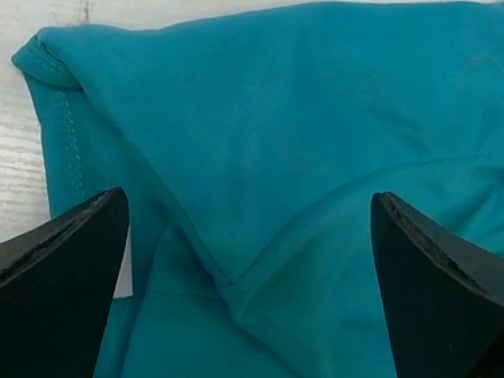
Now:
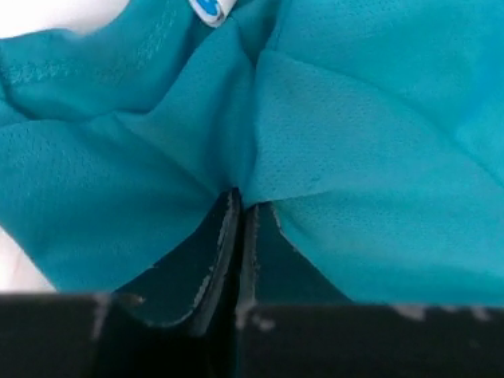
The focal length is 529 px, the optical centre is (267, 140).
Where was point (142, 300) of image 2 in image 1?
on the gripper
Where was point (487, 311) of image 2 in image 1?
on the gripper
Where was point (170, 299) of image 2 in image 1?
on the gripper
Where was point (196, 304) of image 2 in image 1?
on the gripper
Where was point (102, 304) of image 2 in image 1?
on the gripper
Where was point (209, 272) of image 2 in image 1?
on the gripper
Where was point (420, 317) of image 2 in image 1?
on the gripper
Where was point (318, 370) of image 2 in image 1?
on the gripper
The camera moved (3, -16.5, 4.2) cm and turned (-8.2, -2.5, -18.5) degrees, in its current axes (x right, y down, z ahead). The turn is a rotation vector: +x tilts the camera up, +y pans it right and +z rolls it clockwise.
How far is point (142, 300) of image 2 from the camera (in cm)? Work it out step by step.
Same point in image 1: it moves with the camera, so can't triangulate
Depth by eye ≈ 7.3 cm
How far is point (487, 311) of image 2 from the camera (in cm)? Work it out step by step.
Same point in image 1: it moves with the camera, so can't triangulate
Depth by eye ≈ 3.3 cm
